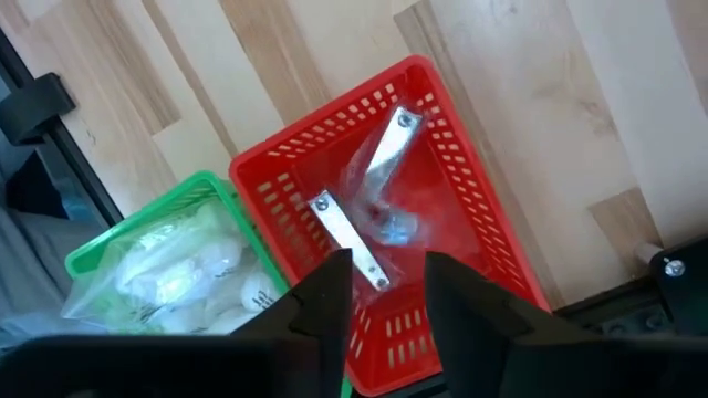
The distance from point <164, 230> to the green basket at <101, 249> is 0.044 m.
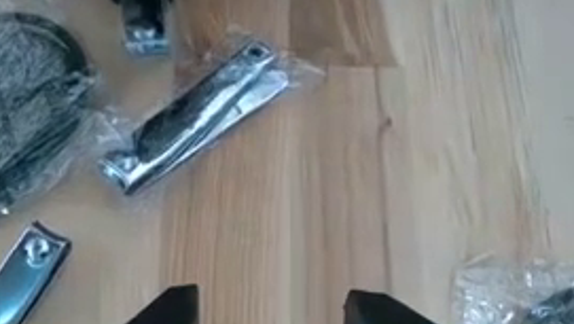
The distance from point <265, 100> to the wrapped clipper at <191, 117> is 0.028 m.
